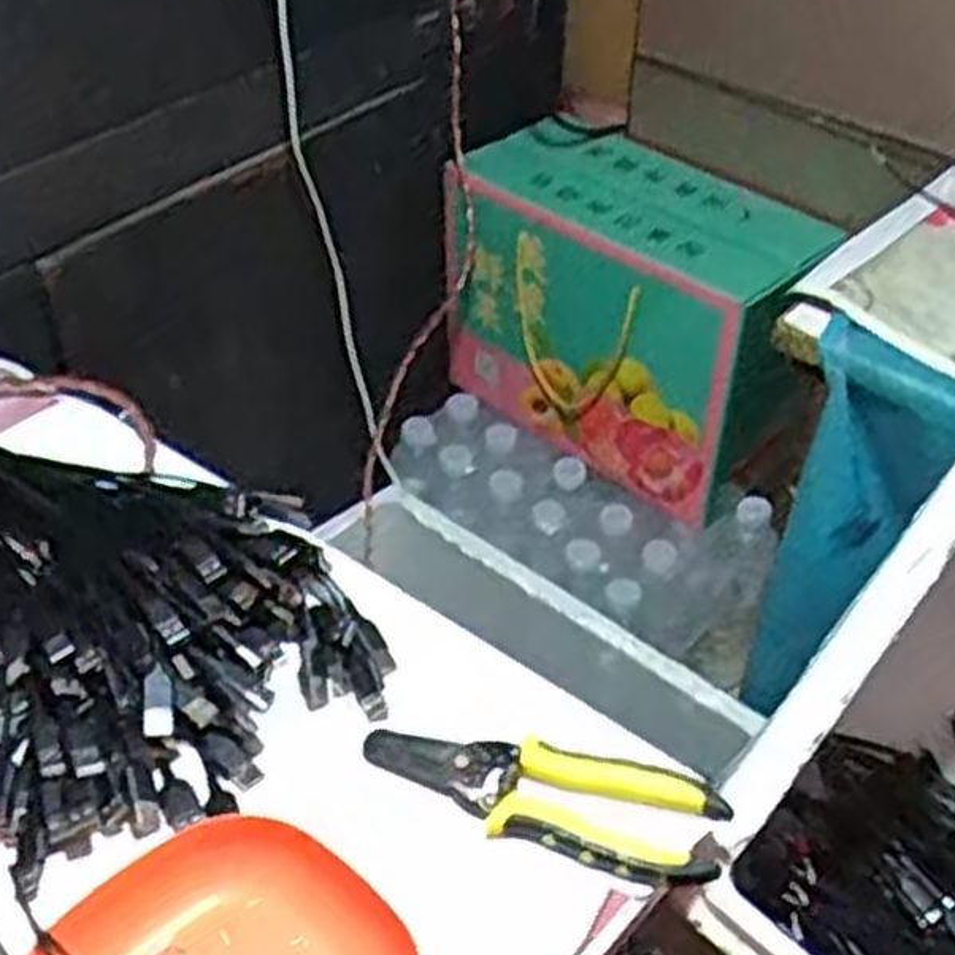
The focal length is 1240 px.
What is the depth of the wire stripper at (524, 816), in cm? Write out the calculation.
Opposite edges: (362, 752), (714, 842)
True span ≈ 16.7 cm
Span in pixels = √((714 - 362)² + (842 - 752)²) = 363 px
Depth = focal length × true span / span in pixels = 1240 × 16.7 / 363 = 57.0 cm
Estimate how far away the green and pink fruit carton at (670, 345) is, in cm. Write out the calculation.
Opposite edges: (474, 245), (797, 388)
True span ≈ 32.2 cm
Span in pixels = √((797 - 474)² + (388 - 245)²) = 353 px
Depth = focal length × true span / span in pixels = 1240 × 32.2 / 353 = 113.1 cm
